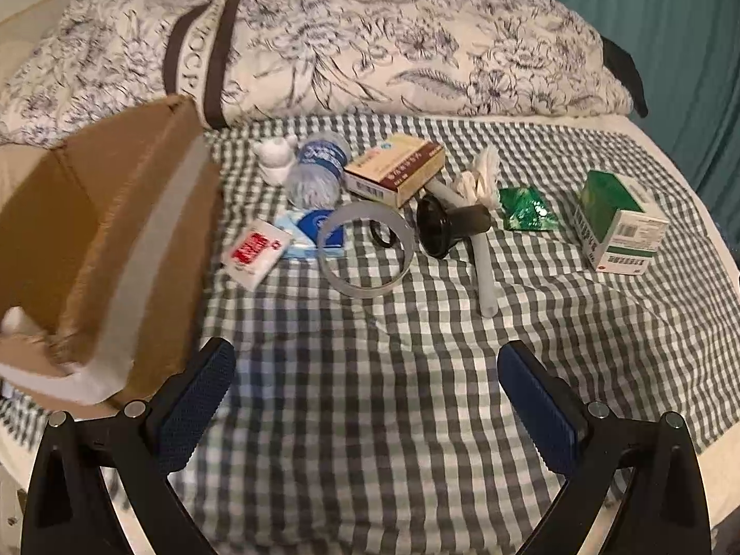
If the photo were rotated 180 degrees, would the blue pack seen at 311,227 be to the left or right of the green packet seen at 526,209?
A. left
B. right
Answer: B. right
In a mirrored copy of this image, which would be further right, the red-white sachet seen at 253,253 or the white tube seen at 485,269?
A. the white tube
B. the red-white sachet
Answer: B. the red-white sachet
